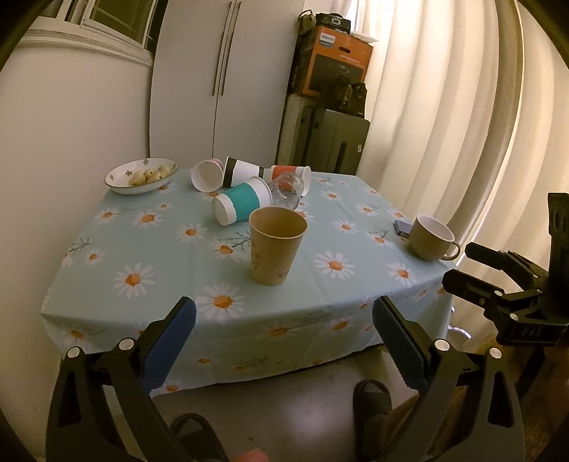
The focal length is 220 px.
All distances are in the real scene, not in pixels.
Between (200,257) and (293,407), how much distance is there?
484 mm

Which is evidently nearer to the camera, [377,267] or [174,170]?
[377,267]

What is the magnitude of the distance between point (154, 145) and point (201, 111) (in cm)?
43.7

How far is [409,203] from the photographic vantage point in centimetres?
103.5

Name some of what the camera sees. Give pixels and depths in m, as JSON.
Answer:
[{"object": "kraft paper cup", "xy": [275, 244], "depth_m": 0.244}]

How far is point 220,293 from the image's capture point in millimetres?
263

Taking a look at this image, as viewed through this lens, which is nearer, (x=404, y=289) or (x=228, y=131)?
(x=404, y=289)

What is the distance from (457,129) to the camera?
68.0 centimetres

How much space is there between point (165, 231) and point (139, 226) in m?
0.059

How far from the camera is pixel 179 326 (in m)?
0.085

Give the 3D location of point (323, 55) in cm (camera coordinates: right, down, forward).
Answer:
(24.9, -112.5, 106.6)

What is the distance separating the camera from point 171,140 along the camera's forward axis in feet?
4.570

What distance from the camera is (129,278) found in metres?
0.245

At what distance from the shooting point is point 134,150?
3.690 feet

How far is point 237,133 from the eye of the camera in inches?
60.03

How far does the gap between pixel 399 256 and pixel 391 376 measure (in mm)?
477

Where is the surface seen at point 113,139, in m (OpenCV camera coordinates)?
(-0.875, -0.477, 0.806)

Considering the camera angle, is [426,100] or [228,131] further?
[228,131]
